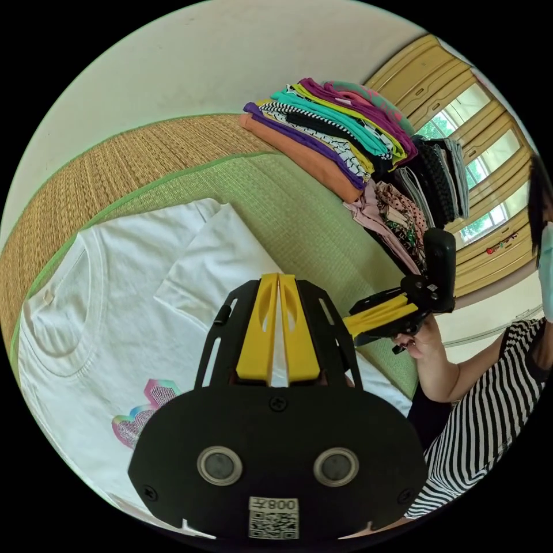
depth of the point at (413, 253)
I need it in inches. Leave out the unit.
18.6
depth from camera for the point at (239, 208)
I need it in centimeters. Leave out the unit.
28.9
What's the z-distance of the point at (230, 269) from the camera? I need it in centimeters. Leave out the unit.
23.9
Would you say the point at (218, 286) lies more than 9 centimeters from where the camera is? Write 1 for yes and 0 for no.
1
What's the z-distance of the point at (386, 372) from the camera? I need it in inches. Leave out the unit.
12.1
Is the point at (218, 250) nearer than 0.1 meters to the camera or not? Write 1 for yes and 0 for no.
0
